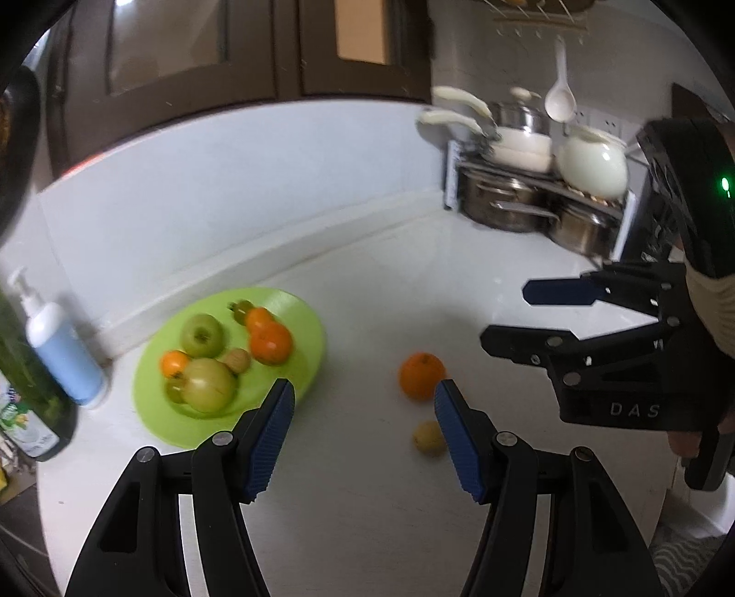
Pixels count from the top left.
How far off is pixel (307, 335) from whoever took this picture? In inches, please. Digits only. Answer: 11.0
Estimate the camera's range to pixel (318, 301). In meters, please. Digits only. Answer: 0.356
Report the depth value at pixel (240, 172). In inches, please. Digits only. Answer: 12.4
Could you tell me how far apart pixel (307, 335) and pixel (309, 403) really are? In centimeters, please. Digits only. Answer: 7.2
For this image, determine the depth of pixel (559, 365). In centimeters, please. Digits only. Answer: 9.4
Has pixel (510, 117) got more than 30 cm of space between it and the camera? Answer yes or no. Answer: yes
